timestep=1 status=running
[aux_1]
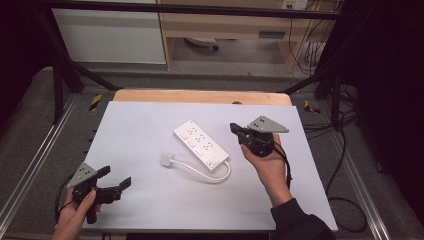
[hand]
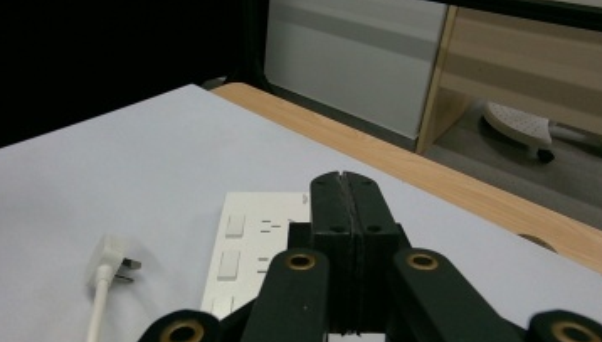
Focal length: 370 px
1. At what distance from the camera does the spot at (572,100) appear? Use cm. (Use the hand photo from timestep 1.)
Approximately 116.1 centimeters.
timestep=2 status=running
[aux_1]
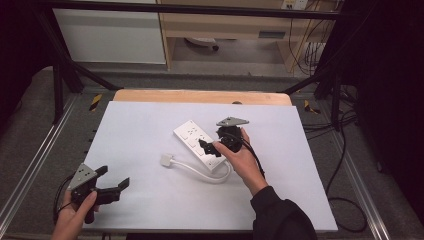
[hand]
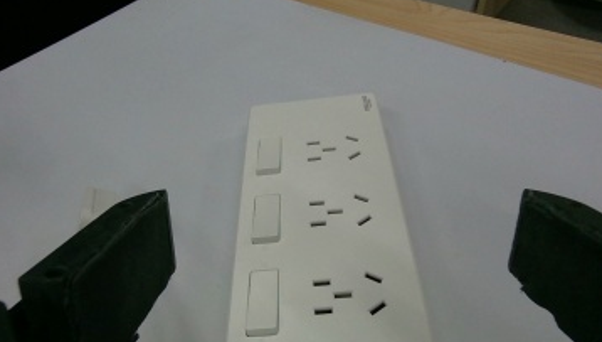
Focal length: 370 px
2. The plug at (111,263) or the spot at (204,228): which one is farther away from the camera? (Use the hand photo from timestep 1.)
Farther: the spot at (204,228)
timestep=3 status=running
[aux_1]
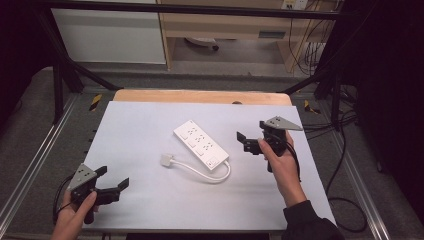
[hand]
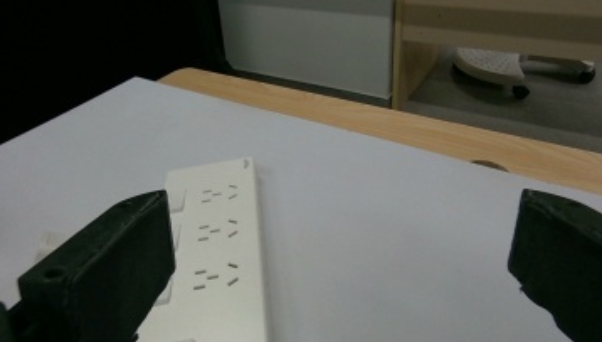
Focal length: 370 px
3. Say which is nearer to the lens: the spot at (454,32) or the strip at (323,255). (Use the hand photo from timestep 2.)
Looks like the strip at (323,255).
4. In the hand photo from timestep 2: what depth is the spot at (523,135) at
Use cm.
23.4 centimeters or so.
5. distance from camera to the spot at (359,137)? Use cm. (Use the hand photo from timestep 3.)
Approximately 40.8 centimeters.
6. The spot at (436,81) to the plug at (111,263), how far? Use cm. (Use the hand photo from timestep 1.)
I get 134.9 centimeters.
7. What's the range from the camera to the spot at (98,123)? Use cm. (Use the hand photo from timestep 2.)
About 30.0 centimeters.
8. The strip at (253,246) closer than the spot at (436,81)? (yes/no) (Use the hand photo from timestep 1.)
yes
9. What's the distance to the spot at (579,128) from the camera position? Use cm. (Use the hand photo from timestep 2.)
Approximately 23.1 centimeters.
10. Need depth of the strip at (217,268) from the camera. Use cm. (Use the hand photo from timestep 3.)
I'd estimate 25.7 centimeters.
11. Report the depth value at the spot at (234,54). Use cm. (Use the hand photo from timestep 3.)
Estimated at 173.4 centimeters.
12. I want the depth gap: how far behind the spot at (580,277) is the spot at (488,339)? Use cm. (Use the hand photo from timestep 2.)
Around 8.8 centimeters, I think.
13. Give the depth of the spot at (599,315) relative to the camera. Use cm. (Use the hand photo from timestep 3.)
I'd say 6.9 centimeters.
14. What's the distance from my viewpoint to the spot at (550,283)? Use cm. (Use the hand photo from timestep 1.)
Its depth is about 30.9 centimeters.
